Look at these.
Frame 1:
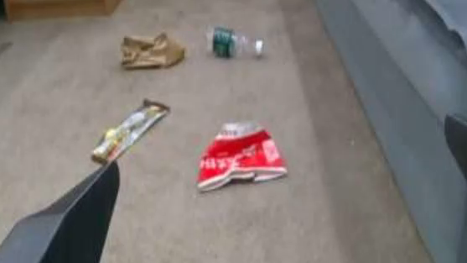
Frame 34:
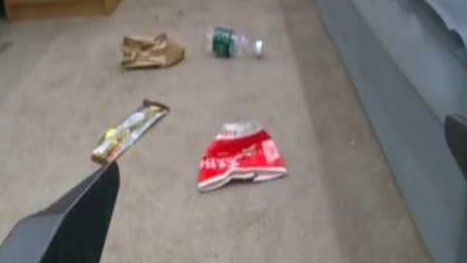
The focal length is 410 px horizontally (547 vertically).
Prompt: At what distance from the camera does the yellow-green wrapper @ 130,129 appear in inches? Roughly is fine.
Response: Approximately 35 inches.

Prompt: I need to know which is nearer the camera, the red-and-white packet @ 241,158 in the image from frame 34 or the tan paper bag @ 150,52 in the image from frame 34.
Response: The red-and-white packet.

